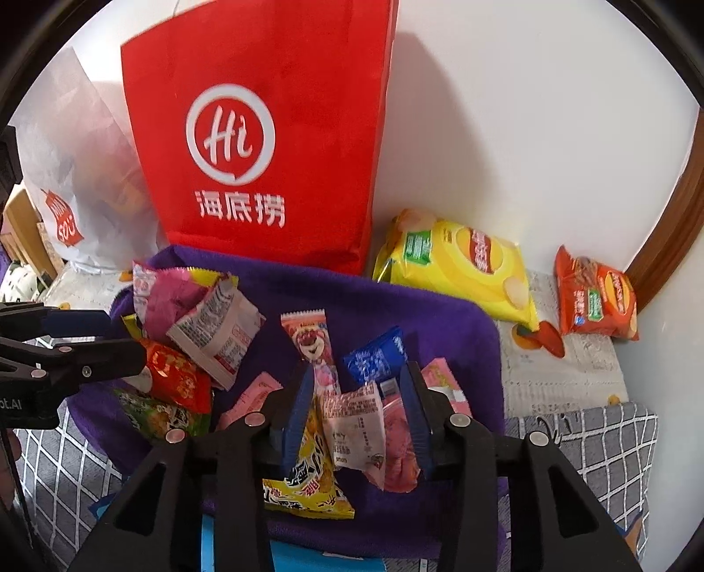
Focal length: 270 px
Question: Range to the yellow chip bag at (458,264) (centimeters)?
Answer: Somewhere near 25.2 centimeters.

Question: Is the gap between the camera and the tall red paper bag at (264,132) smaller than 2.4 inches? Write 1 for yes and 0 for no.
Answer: 0

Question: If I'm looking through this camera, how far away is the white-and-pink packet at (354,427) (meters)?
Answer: The camera is 0.125 meters from the white-and-pink packet at (354,427).

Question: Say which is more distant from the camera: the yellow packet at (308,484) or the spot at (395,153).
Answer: I think the spot at (395,153).

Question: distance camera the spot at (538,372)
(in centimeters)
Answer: The depth is 22.7 centimeters.

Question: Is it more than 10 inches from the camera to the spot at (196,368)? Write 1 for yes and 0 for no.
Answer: 0

